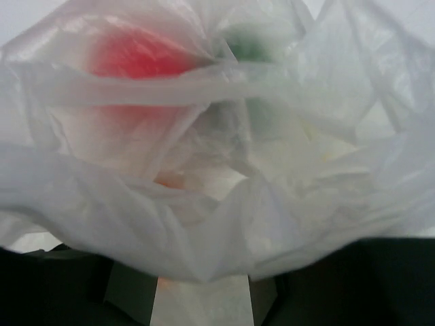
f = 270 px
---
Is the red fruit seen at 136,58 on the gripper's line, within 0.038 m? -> No
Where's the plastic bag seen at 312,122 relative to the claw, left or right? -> Right
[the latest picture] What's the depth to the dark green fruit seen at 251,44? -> 0.220 m
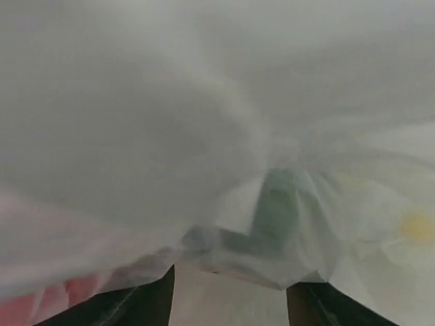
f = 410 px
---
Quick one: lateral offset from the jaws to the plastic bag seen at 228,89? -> 0.002 m to the left
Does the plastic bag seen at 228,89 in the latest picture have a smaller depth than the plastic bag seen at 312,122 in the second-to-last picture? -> Yes
